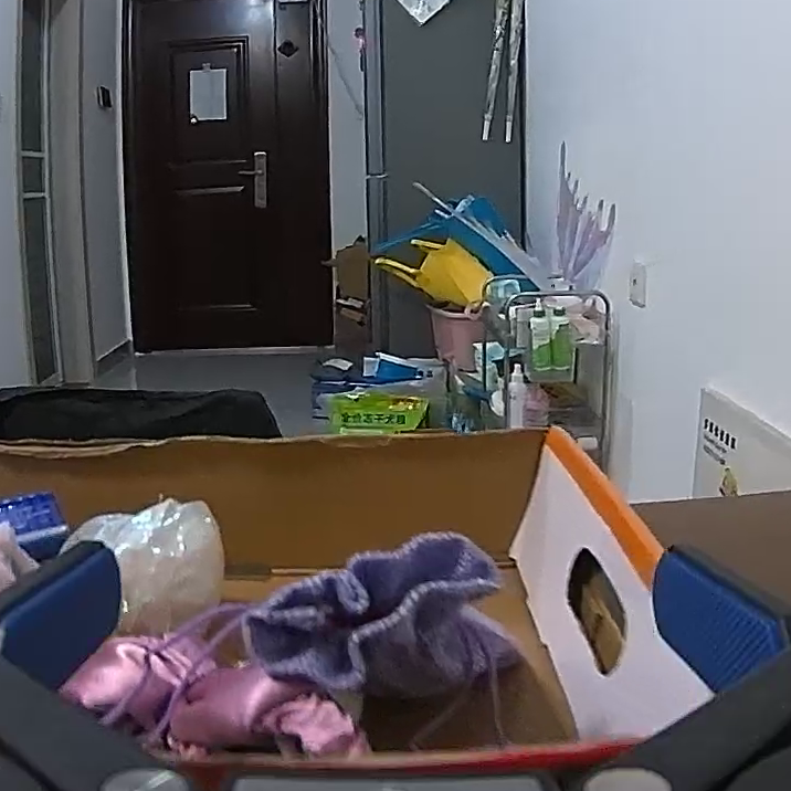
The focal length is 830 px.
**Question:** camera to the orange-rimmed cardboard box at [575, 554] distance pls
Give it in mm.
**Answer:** ~300 mm

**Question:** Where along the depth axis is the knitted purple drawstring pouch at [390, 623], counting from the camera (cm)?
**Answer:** ~18.4 cm

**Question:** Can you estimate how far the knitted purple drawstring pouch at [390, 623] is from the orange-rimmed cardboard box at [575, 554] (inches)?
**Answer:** ~5.4 in

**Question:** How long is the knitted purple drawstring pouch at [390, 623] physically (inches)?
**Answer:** ~2.1 in

